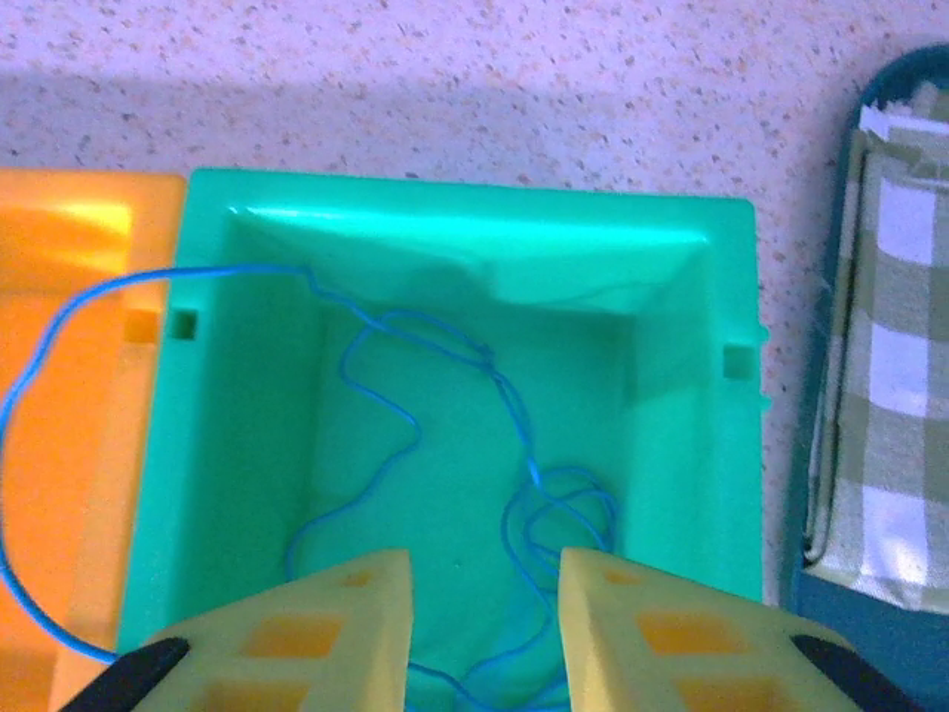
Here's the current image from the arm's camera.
Along the direction of approach, how far does the checked cloth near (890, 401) lie ahead of the tips (m)?
Answer:
About 0.085 metres
The green bin near (445, 200) sideways from the fingers: how far (m)?
Answer:
0.008 metres left
Along the gripper's pointing direction, would the green bin near (445, 200) lie beyond a 0.07 metres advance? Answer yes or no.
Answer:
No
How far forward of the tool tip is the orange bin near (74, 386), along the tool axis (m)?
Answer:
About 0.101 metres
How far is the green bin near (445, 200) from the tool's pointing line, up or down, in the wrist camera image (m)?
Answer:
0.049 metres up
